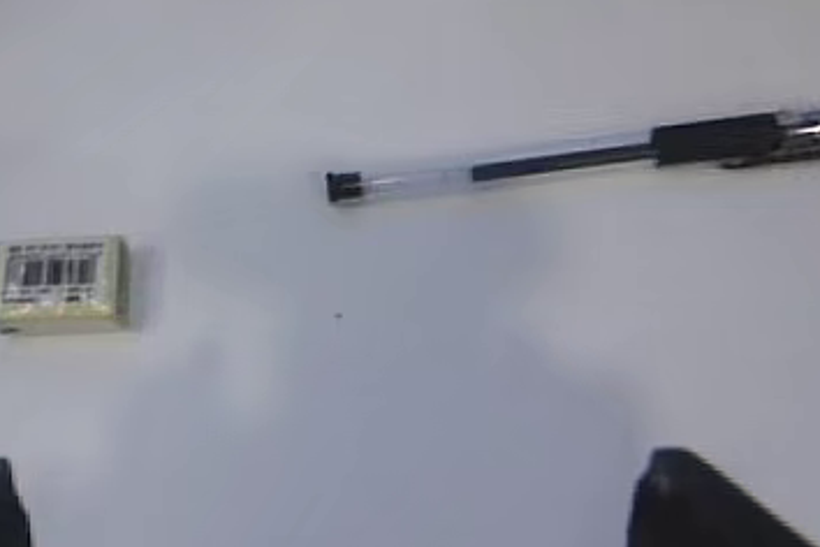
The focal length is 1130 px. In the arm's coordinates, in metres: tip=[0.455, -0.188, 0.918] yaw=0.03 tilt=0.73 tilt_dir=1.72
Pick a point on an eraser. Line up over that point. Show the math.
Eraser: at (61, 286)
Going straight down, the gripper lands at: (375, 545)
Gap right in the picture ~ -0.074 m
Gap up in the picture ~ 0.062 m
Picture right, in the arm's axes = (cos(yaw), sin(yaw)) = (cos(0.03), sin(0.03)) = (1.000, 0.030)
Picture up, in the arm's axes = (-sin(yaw), cos(yaw)) = (-0.030, 1.000)
Move = gap right * picture right + gap up * picture up = -0.074 * (1.000, 0.030) + 0.062 * (-0.030, 1.000) = (-0.076, 0.060) m
Target = tip + move = (0.455, -0.188) + (-0.076, 0.060) = (0.379, -0.128) m
Length of the move = sqrt((-0.076)**2 + 0.060**2) = 0.097 m
Lined up before moving (within 0.02 m)? 0.097 >= 0.02, so no
